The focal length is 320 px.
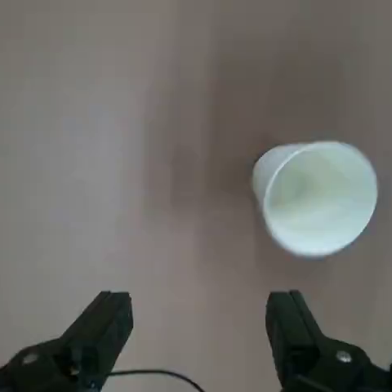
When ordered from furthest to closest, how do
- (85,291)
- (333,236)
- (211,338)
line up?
(211,338) > (85,291) > (333,236)

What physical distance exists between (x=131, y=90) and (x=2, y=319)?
23.3 cm

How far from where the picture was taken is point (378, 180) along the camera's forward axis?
0.284 m

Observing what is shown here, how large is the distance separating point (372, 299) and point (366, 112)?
0.632 ft

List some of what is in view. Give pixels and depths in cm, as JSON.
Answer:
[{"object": "white cup", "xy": [316, 199], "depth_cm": 25.9}]

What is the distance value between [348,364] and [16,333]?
307mm

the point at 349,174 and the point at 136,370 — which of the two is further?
the point at 136,370

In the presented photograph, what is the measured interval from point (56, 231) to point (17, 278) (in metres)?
0.056

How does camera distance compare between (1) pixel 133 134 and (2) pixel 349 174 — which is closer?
(2) pixel 349 174

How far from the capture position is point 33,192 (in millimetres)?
269

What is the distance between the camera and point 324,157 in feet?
0.782

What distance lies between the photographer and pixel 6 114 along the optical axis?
254mm

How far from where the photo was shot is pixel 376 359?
0.335m

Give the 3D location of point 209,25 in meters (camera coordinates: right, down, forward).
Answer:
(0.011, -0.132, 0.245)

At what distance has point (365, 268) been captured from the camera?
306mm

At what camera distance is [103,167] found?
26.7 centimetres

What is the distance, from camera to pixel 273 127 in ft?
0.876

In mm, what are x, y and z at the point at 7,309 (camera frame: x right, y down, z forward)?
(-167, 102, 293)
